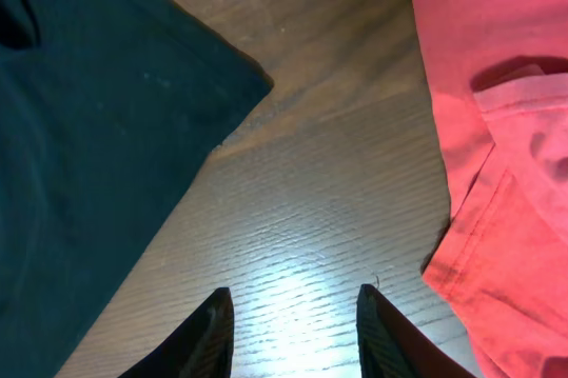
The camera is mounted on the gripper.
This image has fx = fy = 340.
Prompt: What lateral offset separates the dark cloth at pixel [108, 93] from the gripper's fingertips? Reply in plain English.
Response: Roughly 129 millimeters to the left for the dark cloth.

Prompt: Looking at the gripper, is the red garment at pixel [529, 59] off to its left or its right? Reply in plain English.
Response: Easy: right.

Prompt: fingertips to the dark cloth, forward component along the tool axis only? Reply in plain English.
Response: 169 millimeters forward.

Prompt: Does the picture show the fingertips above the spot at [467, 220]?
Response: No.

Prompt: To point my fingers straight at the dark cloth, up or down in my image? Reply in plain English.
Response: Shift up.

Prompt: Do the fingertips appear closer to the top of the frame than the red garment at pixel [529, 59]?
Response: No.

